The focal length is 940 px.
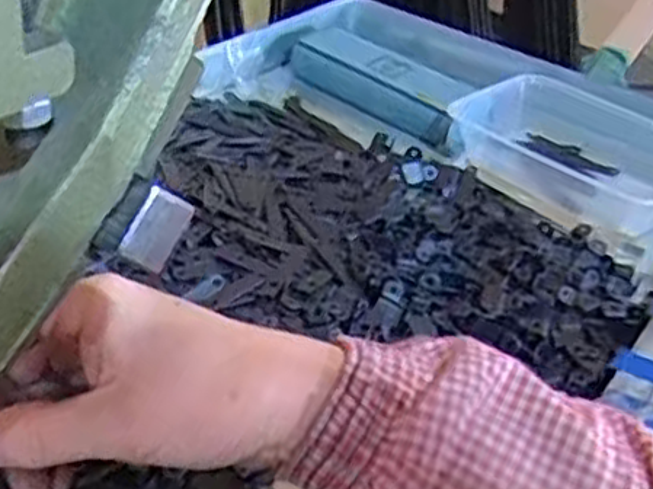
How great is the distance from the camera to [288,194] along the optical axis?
0.58 m

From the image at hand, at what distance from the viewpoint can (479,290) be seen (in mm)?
529

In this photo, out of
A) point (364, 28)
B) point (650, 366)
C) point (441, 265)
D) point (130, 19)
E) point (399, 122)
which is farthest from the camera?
point (364, 28)

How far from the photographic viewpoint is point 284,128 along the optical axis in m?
0.67

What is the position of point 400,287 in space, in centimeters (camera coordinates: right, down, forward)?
(3.9, 2.3, 51.2)

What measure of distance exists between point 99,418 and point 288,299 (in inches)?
7.60

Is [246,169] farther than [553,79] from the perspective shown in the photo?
No

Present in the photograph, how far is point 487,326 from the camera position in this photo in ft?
1.62

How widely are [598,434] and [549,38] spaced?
1.69 metres

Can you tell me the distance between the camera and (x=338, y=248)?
1.777 ft

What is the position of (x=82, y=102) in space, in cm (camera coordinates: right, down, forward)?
(-5.8, -3.3, 21.8)

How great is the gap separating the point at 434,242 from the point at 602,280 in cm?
9.7

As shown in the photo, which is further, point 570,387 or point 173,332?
point 570,387

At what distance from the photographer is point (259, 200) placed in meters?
0.56

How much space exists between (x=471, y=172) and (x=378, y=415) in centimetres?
35.1

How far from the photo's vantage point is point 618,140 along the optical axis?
71.4cm

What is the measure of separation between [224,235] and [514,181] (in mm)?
231

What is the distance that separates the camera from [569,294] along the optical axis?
1.737ft

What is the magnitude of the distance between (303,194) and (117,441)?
0.30 m

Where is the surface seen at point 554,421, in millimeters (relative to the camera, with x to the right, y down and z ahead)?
(77, 60, 330)

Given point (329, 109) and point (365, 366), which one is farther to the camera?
point (329, 109)

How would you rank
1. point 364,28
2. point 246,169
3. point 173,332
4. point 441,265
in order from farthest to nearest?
point 364,28, point 246,169, point 441,265, point 173,332

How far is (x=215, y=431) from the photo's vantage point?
0.32 meters
